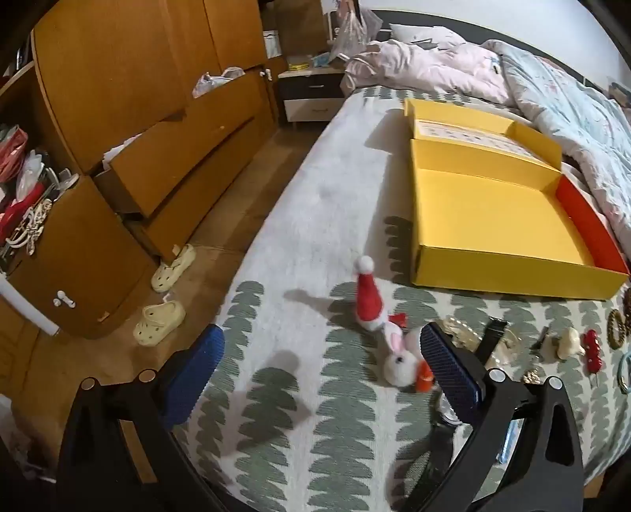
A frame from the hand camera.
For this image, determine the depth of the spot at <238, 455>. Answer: 139 mm
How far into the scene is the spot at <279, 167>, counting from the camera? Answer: 1272 mm
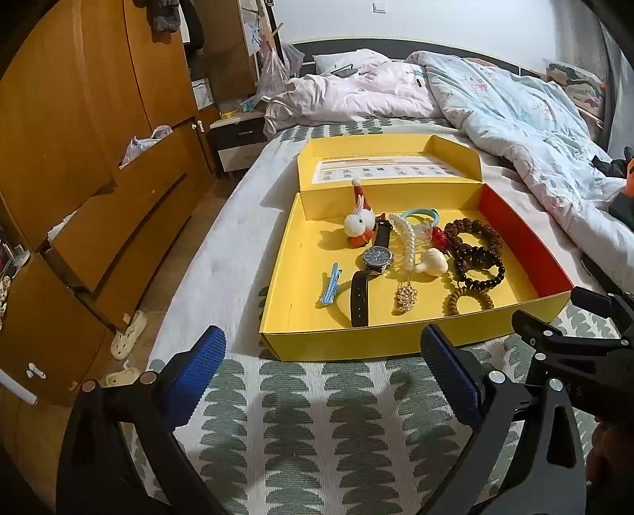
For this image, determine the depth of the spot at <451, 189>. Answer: 357 mm
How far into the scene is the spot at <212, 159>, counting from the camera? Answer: 1520 mm
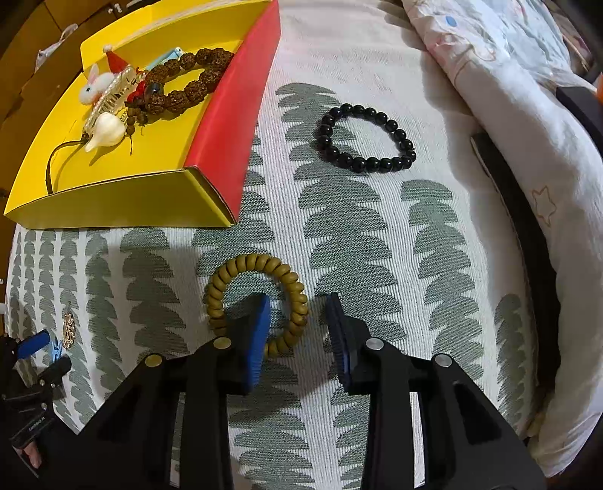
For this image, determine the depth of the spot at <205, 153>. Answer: 75 mm
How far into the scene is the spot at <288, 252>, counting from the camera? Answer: 125 mm
